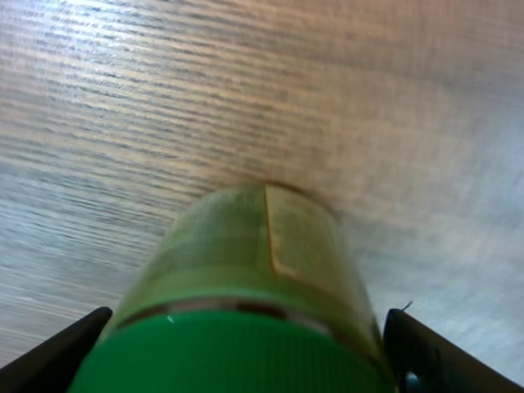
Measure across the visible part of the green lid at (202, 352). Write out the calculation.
True span ≈ 4.8 cm
Endpoints: (91, 352), (353, 352)
Span in pixels = 353 - 91 = 262 px
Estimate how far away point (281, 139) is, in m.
0.110
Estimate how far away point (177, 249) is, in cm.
8.6
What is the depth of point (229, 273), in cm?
7.1
